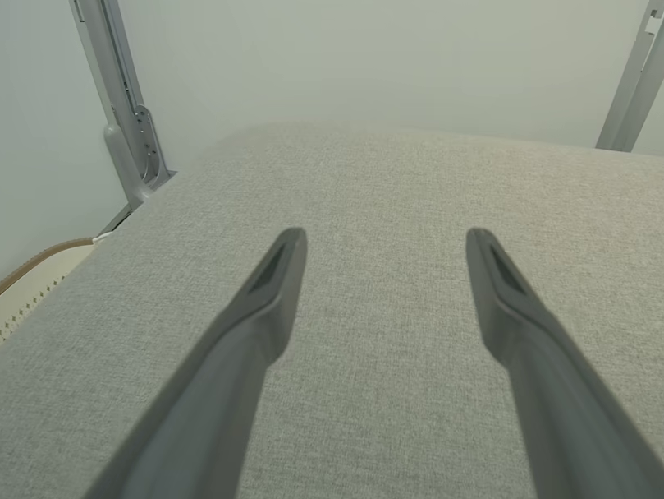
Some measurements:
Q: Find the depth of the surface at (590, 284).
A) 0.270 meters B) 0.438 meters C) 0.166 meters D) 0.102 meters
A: A)
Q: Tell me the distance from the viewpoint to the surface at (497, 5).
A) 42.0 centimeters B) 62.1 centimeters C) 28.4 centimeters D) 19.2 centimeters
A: B)
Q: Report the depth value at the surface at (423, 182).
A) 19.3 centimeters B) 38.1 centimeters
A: B)
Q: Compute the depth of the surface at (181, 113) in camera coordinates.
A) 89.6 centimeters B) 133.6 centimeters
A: A)
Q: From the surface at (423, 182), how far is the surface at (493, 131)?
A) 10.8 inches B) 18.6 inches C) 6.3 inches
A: B)
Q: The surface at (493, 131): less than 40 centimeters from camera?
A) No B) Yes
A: A)
